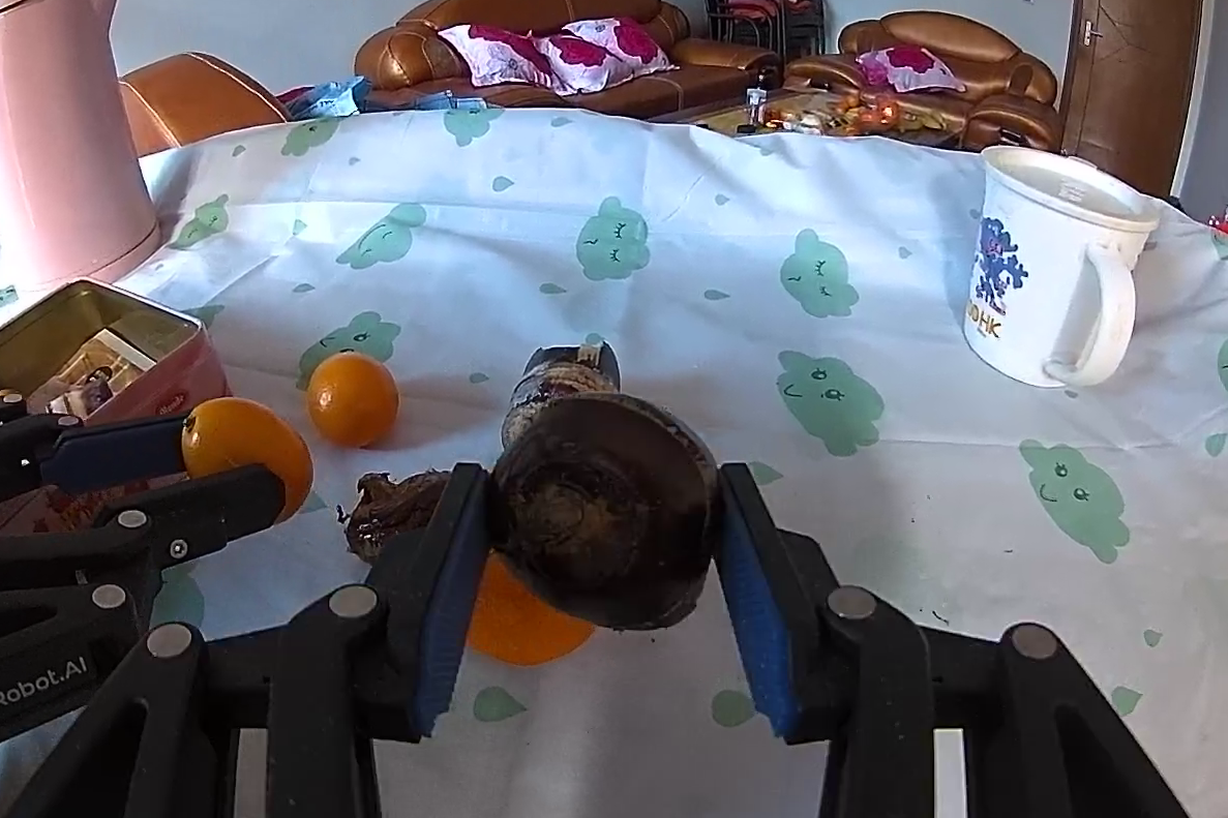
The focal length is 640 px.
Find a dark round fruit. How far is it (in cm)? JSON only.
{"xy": [602, 511], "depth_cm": 10.3}
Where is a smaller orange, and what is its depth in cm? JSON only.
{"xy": [350, 390], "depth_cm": 22.0}
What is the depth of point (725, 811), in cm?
11.5
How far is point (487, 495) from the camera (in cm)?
11.3
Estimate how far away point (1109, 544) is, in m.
0.17
